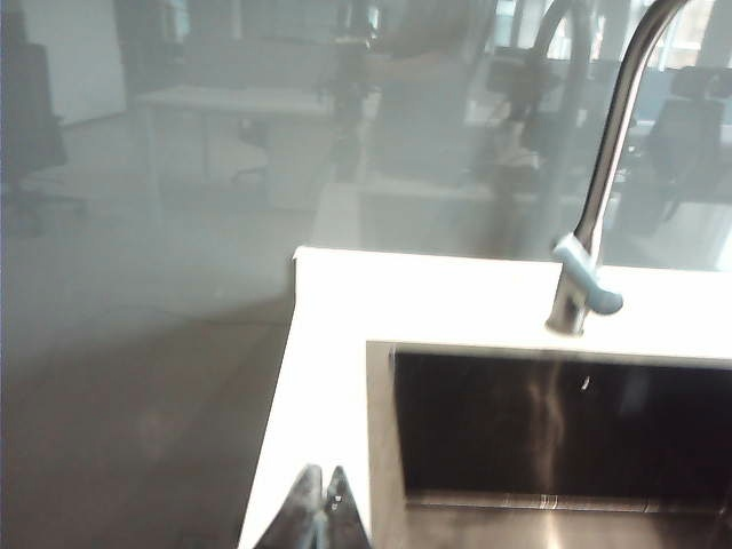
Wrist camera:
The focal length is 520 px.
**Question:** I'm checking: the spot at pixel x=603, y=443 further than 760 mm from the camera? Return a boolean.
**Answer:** False

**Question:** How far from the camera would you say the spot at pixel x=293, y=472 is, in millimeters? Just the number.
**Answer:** 379

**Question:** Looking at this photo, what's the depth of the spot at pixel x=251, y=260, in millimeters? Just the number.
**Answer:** 677

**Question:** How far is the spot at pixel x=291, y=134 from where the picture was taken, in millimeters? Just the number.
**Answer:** 615

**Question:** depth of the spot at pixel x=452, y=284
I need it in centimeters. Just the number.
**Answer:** 68.4

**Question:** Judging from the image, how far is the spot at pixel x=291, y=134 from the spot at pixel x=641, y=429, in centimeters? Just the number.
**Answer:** 52.9

